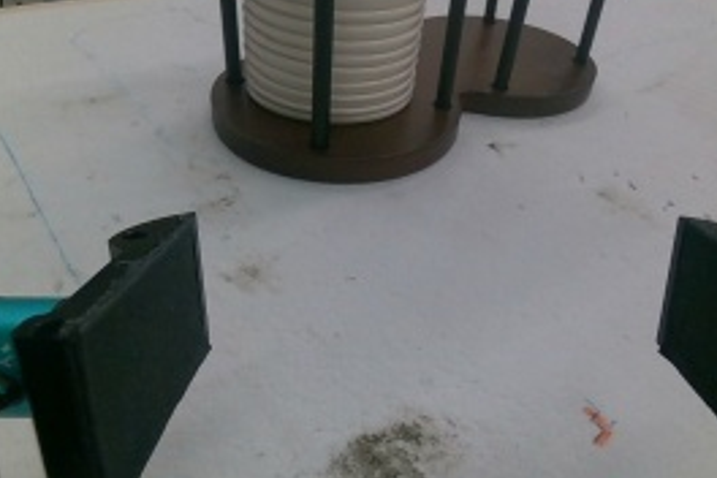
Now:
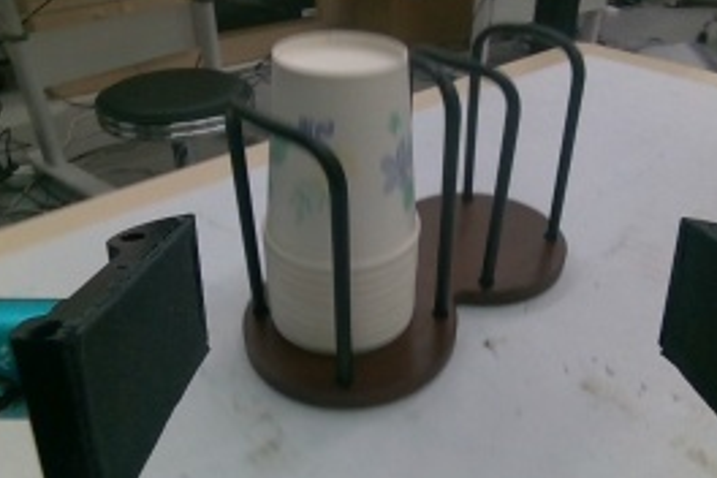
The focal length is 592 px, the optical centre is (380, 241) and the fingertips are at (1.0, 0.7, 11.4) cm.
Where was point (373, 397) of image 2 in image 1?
[351, 168]
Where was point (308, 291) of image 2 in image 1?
[284, 28]
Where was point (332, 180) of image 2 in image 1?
out of view
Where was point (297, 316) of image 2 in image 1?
[270, 68]
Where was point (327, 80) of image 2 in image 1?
out of view
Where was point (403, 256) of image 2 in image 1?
[402, 2]
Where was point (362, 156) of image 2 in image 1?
out of view
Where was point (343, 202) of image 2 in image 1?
out of view
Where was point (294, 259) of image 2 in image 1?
out of view
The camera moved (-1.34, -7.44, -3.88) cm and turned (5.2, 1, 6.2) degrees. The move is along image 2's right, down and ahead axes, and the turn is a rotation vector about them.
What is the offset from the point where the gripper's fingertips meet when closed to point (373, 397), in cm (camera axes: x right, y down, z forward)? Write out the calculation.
Match in image 1: (351, 168)
Lens distortion: small
Without the rotation = (351, 168) rotated by (-5.2, -1, -6.2) degrees = (336, 226)
Parallax in y = 226 - 397 = -171 px
Pixels from centre = 226 - 241 = -15 px
Depth = (focal length * move down - pixels from centre * move ahead) / parallax = (592 * (-7.44) - (-15) * (-3.88)) / (-171) = (-4404.48 - 58.2) / (-171) = -4462.68 / (-171) = 26.1 cm
Right of the camera = (x - centre x) * depth / focal length = (373 - 380) * 26.1 / 592 = -0.3 cm
Down from the camera = (y - centre y) * depth / focal length = (397 - 241) * 26.1 / 592 = 6.9 cm
Offset = (right, down, depth) - fingertips = (-0.3, 6.9, 26.1) - (1.0, 0.7, 11.4) = (-1.3, 6.2, 14.7) cm
If I closed now, would that point be between the fingertips? no
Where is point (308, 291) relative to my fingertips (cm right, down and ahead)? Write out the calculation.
Match in image 1: (284, 28)
Lens distortion: small
Without the rotation = (284, 28) rotated by (-5.2, -1, -6.2) degrees = (257, 98)
Parallax in y = 98 - 291 = -193 px
Pixels from centre = 98 - 241 = -143 px
Depth = (focal length * move down - pixels from centre * move ahead) / parallax = (592 * (-7.44) - (-143) * (-3.88)) / (-193) = (-4404.48 - 554.84) / (-193) = -4959.32 / (-193) = 25.7 cm
Right of the camera = (x - centre x) * depth / focal length = (308 - 380) * 25.7 / 592 = -3.1 cm
Down from the camera = (y - centre y) * depth / focal length = (291 - 241) * 25.7 / 592 = 2.2 cm
Offset = (right, down, depth) - fingertips = (-3.1, 2.2, 25.7) - (1.0, 0.7, 11.4) = (-4.1, 1.5, 14.3) cm
If I closed now, would that point be between the fingertips? no
